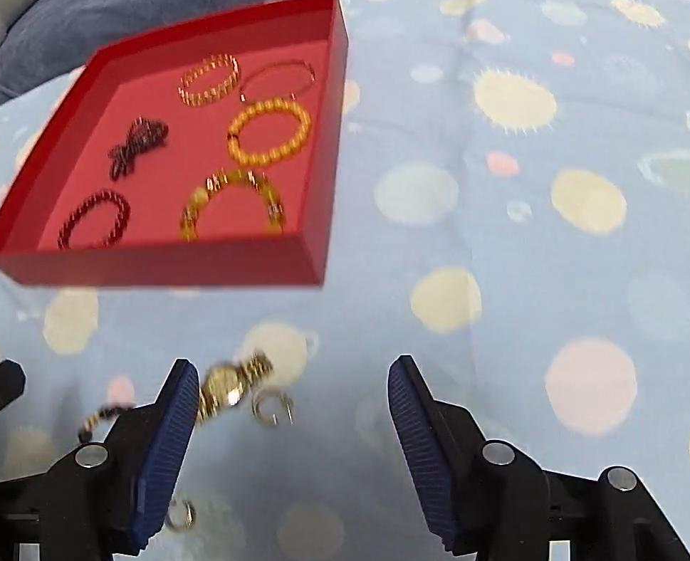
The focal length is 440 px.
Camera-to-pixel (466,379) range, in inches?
7.5 inches
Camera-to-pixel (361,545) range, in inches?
6.4 inches
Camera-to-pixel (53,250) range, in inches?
8.4 inches
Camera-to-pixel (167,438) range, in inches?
3.3 inches
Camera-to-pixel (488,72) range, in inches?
11.1 inches
